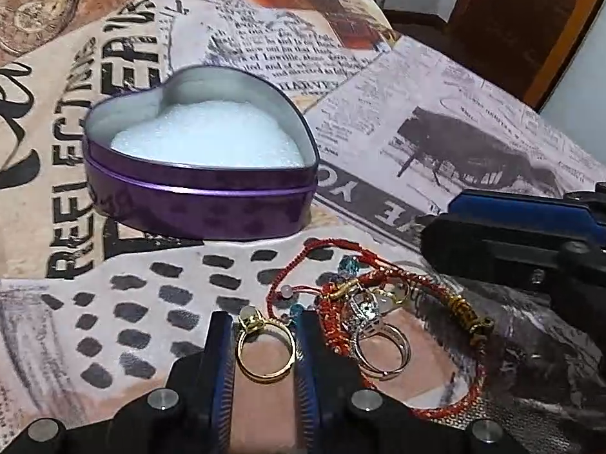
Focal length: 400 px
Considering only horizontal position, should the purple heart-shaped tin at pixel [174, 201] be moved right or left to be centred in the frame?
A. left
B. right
B
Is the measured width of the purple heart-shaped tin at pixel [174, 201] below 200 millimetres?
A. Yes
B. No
A
